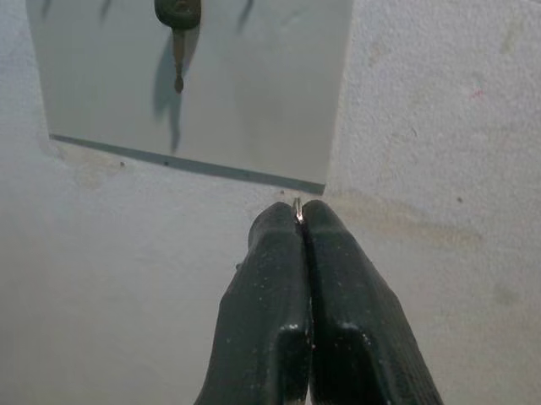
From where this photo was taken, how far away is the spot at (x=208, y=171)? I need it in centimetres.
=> The depth at the spot at (x=208, y=171) is 31 centimeters.
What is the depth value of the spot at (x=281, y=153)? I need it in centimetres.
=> Relative to the camera, the spot at (x=281, y=153) sits at a depth of 27 centimeters.
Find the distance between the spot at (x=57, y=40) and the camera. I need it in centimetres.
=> The distance between the lens and the spot at (x=57, y=40) is 31 centimeters.
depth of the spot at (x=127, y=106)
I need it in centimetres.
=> The camera is separated from the spot at (x=127, y=106) by 31 centimeters.
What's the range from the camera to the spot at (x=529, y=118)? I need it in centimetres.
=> The spot at (x=529, y=118) lies at roughly 22 centimeters from the camera.
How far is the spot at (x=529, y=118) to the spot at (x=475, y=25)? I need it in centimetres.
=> Straight-line distance, the spot at (x=529, y=118) to the spot at (x=475, y=25): 7 centimeters.
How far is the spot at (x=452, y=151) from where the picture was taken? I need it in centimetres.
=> Along the camera's viewing axis, the spot at (x=452, y=151) is 24 centimeters out.
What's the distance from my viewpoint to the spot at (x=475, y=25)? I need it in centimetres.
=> The distance between the lens and the spot at (x=475, y=25) is 21 centimeters.
